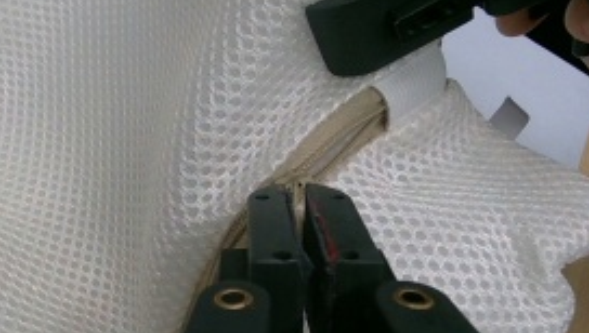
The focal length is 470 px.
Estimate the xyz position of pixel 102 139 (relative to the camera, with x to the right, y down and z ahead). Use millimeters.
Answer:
(-78, -11, 185)

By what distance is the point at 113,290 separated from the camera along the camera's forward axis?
0.522ft

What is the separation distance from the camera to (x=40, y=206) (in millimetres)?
169

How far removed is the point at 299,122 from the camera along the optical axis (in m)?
0.141

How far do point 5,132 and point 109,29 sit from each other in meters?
0.060

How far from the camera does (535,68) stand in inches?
15.47

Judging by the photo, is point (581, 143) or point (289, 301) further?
point (581, 143)

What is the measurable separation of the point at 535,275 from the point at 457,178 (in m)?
0.035

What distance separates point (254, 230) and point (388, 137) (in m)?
0.075

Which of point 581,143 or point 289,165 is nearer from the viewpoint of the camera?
point 289,165

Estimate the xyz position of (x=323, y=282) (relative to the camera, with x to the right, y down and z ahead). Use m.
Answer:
(0.005, 0.020, 0.079)

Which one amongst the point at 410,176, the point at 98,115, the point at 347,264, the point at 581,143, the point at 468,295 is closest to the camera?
the point at 347,264

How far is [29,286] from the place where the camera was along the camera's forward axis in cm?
14.8

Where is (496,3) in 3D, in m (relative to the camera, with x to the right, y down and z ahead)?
(0.053, -0.043, 0.133)

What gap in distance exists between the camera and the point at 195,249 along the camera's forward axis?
132 millimetres

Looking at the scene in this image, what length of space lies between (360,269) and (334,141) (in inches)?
2.79

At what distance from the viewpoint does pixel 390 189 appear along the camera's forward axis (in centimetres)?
14.4

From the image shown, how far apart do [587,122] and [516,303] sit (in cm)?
30.8

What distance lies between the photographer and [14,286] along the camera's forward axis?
145 mm

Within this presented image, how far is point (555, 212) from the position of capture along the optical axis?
14.9cm

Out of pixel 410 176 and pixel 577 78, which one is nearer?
pixel 410 176

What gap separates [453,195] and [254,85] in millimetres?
69

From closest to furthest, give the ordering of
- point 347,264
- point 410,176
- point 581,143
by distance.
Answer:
point 347,264 < point 410,176 < point 581,143
